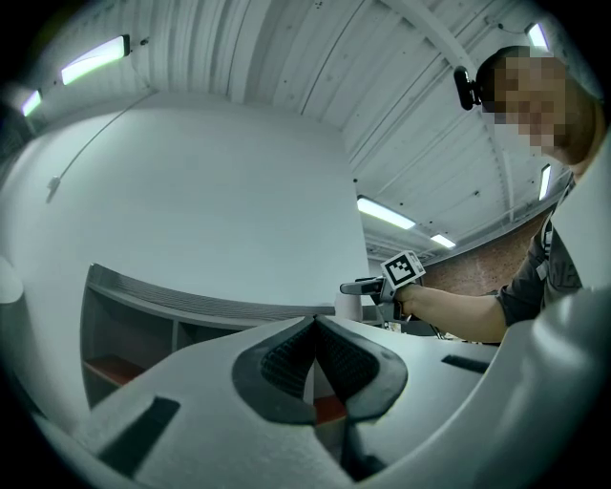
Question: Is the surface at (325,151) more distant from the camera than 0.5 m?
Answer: yes

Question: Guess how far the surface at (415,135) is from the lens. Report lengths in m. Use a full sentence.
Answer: Relative to the camera, the surface at (415,135) sits at a depth of 1.144 m.

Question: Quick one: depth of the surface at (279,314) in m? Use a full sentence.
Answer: The camera depth at the surface at (279,314) is 0.414 m.

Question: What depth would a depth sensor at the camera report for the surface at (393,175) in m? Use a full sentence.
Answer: The surface at (393,175) has a depth from the camera of 1.684 m.

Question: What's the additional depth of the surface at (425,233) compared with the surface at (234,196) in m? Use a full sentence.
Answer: The camera's distance to the surface at (425,233) is greater than its distance to the surface at (234,196) by 2.277 m.

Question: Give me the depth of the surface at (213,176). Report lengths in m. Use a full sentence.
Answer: Along the camera's viewing axis, the surface at (213,176) is 0.525 m out.

